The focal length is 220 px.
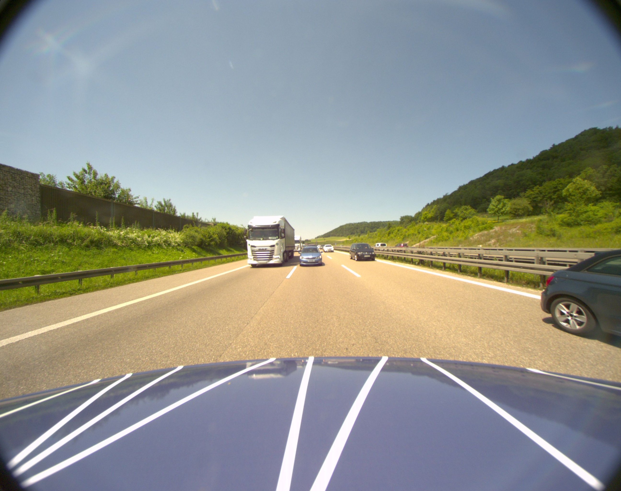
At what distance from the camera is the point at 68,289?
7.95 meters

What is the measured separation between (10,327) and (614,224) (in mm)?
43434

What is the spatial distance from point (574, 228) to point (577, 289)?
39.7m

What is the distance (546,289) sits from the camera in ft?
12.2

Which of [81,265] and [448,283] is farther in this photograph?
[81,265]

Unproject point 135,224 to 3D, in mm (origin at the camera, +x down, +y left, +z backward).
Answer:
(-2229, 16475, -20363)

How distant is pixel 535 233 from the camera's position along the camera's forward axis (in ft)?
107

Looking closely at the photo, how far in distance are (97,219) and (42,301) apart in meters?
13.2

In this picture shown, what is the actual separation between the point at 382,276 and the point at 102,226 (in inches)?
829

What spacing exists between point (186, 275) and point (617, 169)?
109m

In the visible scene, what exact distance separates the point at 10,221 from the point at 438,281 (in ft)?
64.7

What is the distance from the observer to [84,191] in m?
18.3

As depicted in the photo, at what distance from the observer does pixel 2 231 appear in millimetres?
9956

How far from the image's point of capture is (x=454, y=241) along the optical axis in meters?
47.8

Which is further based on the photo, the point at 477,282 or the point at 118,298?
the point at 477,282

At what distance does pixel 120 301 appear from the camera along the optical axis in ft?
23.1

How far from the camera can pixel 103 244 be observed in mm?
14190

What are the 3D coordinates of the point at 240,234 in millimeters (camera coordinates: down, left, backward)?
(-2546, 13046, -40219)

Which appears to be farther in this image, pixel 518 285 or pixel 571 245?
pixel 571 245

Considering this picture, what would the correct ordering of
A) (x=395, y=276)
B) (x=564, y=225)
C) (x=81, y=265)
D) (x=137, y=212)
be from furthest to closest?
(x=564, y=225) → (x=137, y=212) → (x=81, y=265) → (x=395, y=276)

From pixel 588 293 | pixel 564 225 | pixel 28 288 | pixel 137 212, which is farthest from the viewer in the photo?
pixel 564 225

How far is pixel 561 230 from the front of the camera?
29711 mm

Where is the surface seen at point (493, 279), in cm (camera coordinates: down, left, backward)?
(131, -763, -913)
